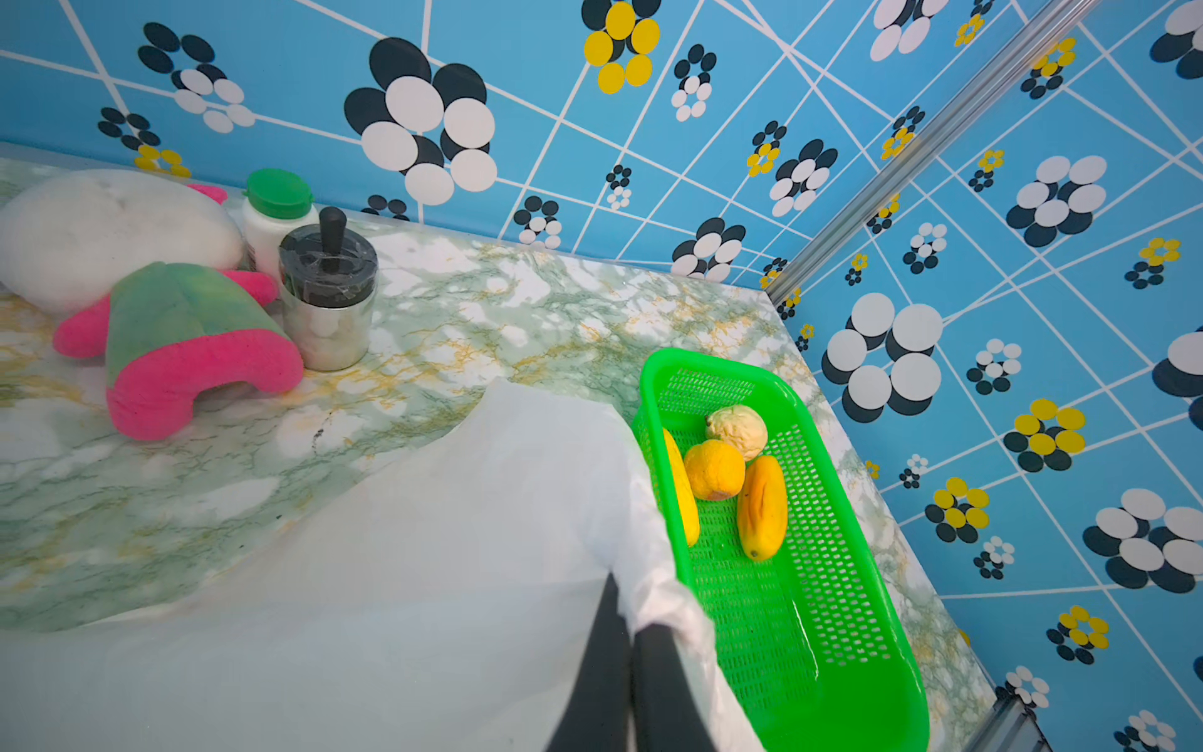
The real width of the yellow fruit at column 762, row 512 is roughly 5.9 cm.
